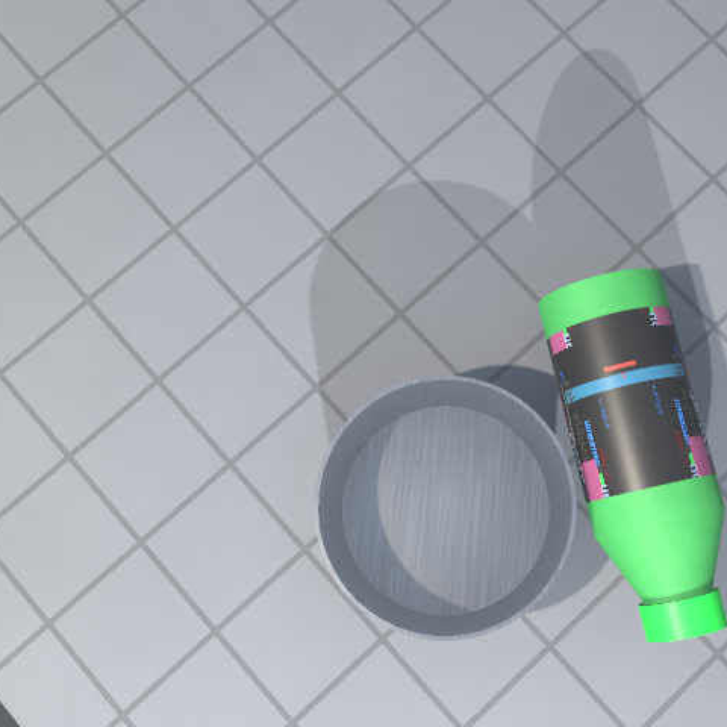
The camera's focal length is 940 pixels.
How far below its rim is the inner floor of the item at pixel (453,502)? 3.6 cm
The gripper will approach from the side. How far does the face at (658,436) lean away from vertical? 85°
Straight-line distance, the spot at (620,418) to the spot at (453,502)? 7.8 cm
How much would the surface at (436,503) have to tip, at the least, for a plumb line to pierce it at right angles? 0°
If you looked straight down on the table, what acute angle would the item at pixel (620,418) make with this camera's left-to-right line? 79°
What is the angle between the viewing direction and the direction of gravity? 12°
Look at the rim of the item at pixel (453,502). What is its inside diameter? 9.1 cm
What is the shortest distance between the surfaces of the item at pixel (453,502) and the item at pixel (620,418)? 0.7 cm
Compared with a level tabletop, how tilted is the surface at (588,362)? 37°
